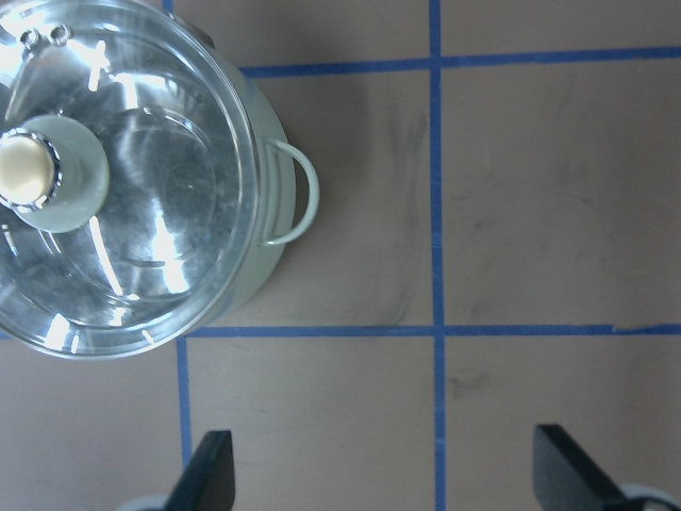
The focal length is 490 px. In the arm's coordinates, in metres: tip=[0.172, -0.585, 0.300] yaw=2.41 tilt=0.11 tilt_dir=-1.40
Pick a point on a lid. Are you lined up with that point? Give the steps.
Lid: pixel (129, 169)
Where the gripper would land: (385, 310)
Offset right in the picture ≈ -0.199 m
Offset up in the picture ≈ 0.123 m
Picture right, in the arm's axes = (cos(yaw), sin(yaw)) = (cos(2.41), sin(2.41)) = (-0.744, 0.668)
Picture up, in the arm's axes = (-sin(yaw), cos(yaw)) = (-0.668, -0.744)
Move = offset right × picture right + offset up × picture up = -0.199 × (-0.744, 0.668) + 0.123 × (-0.668, -0.744) = (0.066, -0.224) m
Goal = tip + move = (0.172, -0.585) + (0.066, -0.224) = (0.238, -0.809) m
Length of the move = √(0.066² + (-0.224)²) = 0.234 m
Lined up (within 0.02 m)? 0.234 ≥ 0.02, so no
